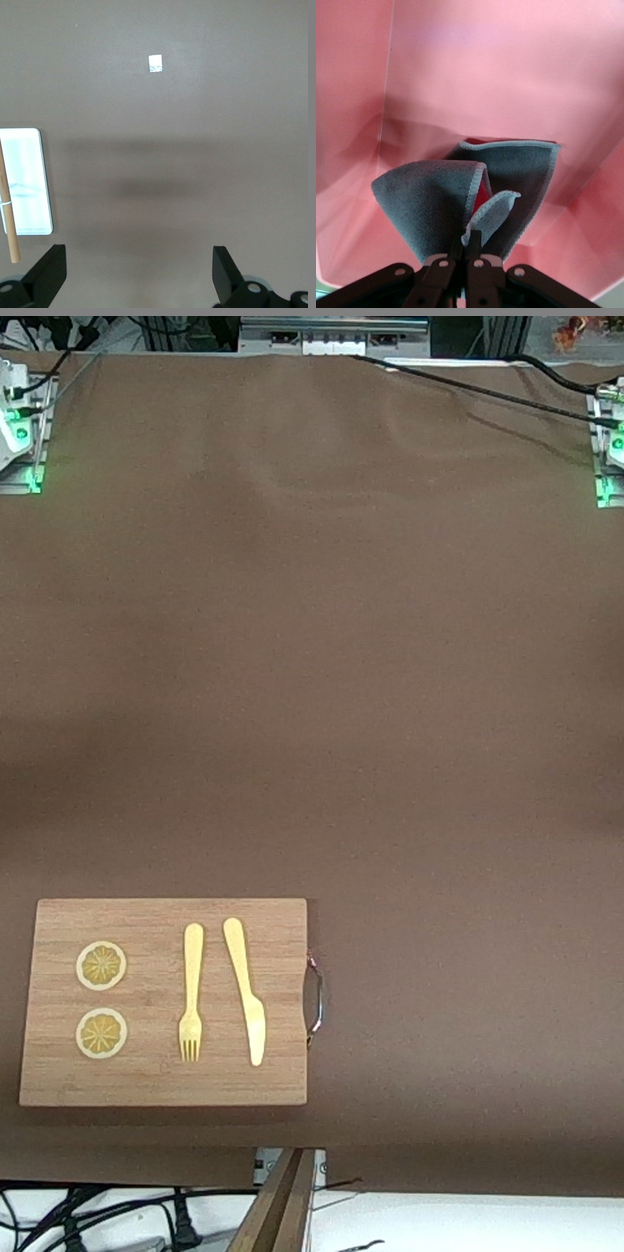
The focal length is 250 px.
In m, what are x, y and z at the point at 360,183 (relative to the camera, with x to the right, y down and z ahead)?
(-0.109, 0.029, 0.252)

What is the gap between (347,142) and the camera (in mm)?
196

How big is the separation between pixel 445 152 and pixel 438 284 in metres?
0.17

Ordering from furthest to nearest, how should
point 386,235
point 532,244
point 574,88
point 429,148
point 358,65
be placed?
point 532,244 > point 386,235 > point 429,148 > point 574,88 > point 358,65

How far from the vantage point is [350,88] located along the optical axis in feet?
0.56

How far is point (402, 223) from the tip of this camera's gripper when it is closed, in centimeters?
4.6

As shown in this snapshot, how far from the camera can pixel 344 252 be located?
266mm

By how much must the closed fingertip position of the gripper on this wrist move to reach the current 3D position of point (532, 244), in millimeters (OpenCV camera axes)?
(85, 62, 164)

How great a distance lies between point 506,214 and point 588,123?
0.374 feet

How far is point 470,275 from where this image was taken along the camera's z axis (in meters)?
0.11

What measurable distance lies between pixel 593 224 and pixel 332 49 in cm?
24.4

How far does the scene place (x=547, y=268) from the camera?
0.28 metres

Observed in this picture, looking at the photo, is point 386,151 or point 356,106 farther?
point 386,151

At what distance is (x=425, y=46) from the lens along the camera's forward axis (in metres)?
0.20

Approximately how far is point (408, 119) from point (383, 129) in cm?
3.1

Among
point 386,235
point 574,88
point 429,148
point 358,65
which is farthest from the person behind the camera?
point 386,235

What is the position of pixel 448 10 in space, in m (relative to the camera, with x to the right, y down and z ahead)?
(-0.016, -0.103, 0.179)

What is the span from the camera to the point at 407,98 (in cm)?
22.6

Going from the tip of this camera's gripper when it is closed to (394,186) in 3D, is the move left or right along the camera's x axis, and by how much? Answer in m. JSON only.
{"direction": "left", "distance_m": 0.053}

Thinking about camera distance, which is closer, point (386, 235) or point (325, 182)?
point (325, 182)

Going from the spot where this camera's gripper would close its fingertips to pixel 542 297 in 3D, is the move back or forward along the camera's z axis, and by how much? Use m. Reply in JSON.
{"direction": "back", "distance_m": 0.072}

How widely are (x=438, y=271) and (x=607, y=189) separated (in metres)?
0.18

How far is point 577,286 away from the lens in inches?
8.78

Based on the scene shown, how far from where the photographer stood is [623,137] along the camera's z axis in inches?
8.59

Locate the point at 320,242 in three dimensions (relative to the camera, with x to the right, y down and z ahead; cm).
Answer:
(-12.6, 7.5, 21.5)

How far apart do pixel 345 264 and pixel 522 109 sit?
0.24 metres
